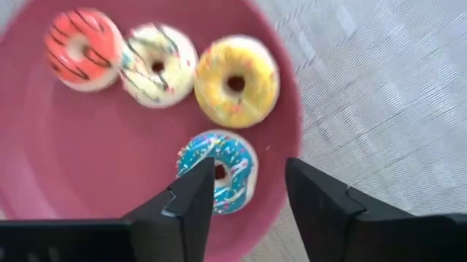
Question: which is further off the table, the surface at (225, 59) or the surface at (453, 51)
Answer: the surface at (225, 59)

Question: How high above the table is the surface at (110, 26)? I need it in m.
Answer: approx. 0.016 m

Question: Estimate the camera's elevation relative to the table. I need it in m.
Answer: approx. 0.153 m

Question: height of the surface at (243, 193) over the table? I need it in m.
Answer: approx. 0.023 m

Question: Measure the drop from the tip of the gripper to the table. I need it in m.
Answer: approx. 0.044 m

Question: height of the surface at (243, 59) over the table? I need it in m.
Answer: approx. 0.029 m

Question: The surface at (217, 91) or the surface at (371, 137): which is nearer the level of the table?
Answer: the surface at (371, 137)

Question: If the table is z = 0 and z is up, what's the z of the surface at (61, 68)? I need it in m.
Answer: approx. 0.021 m

